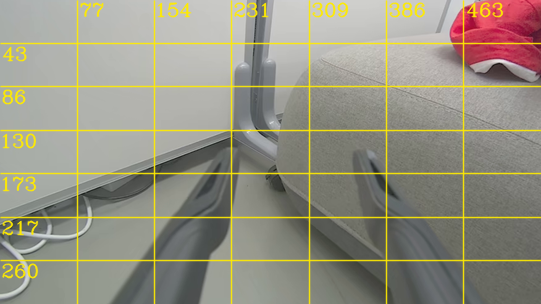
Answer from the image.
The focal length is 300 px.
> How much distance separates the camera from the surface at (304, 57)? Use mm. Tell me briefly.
798mm or so.
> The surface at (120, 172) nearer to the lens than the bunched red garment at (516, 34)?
no
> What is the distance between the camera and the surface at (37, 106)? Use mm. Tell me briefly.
447mm, roughly.
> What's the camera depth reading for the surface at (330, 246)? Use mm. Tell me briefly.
The surface at (330, 246) sits about 559mm away.
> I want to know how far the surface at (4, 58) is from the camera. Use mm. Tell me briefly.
I'd estimate 395mm.
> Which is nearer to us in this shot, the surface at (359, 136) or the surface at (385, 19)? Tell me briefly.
the surface at (359, 136)
